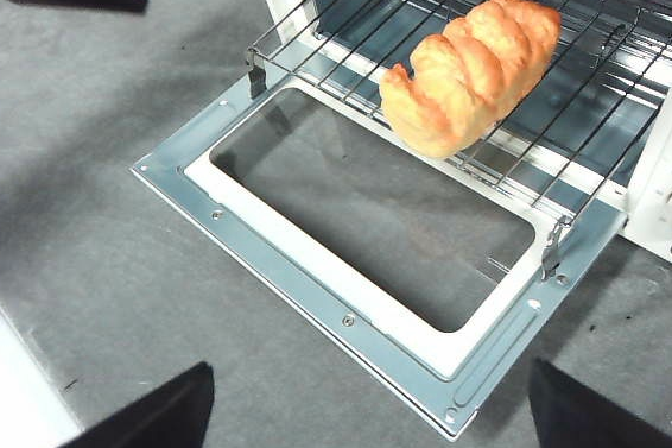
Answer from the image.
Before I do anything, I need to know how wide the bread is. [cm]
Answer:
5
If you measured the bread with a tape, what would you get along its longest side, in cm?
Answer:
10
